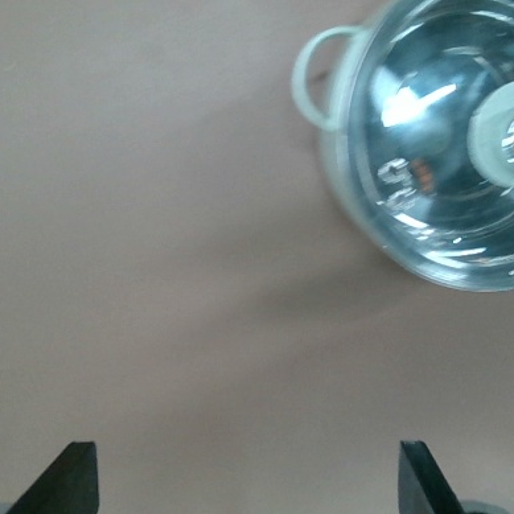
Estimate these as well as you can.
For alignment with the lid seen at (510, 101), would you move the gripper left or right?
right
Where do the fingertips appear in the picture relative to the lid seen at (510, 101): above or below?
below
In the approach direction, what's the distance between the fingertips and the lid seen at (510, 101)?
0.173 metres
